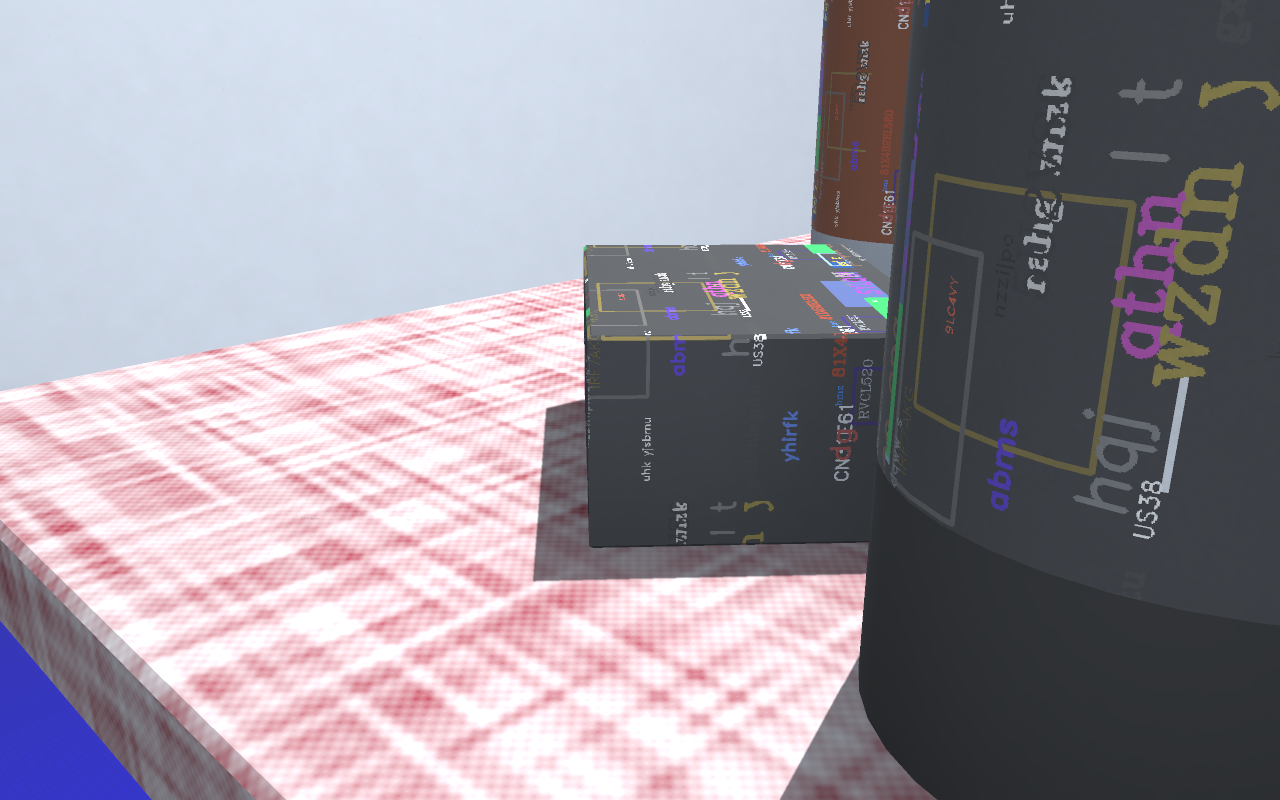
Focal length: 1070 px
**what depth is the spot at pixel x=200, y=158 at
Answer in meters.**
Around 2.258 m.

**The box at x=731, y=393 is how far from the camera, in meters?**
0.211 m or so.

**Quick check: how far is the box at x=731, y=393 from the spot at pixel x=200, y=158, in meters?**
About 2.311 m, straight-line.

**How far from the camera would you say the spot at pixel x=583, y=492 is, in meters?**
It's about 0.248 m away.

